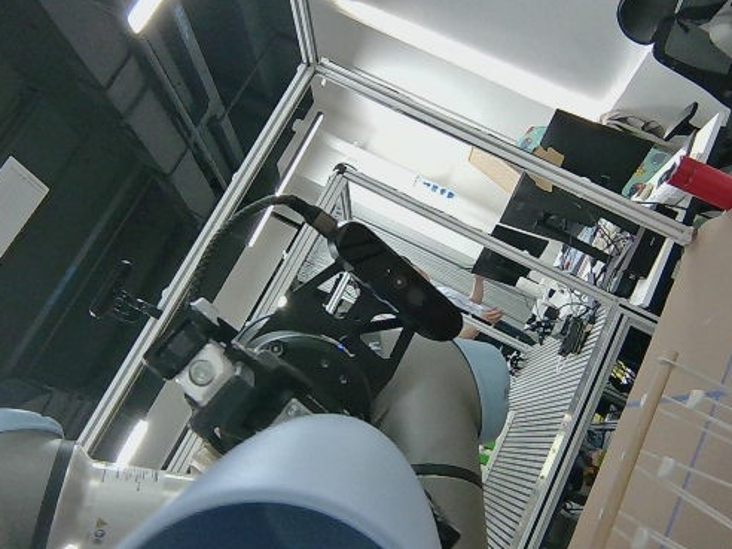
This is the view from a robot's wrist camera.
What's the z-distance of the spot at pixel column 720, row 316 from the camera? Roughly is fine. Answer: About 1.1 meters.
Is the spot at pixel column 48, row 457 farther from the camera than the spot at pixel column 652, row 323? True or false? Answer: False.
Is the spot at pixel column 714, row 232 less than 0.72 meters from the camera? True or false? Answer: False.
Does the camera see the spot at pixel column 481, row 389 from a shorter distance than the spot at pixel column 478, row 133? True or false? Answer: True.
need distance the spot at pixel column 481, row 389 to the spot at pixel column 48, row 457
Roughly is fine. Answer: About 0.4 meters.
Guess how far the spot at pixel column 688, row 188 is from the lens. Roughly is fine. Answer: About 1.3 meters.
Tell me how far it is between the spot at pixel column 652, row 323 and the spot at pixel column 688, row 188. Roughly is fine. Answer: About 0.7 meters.
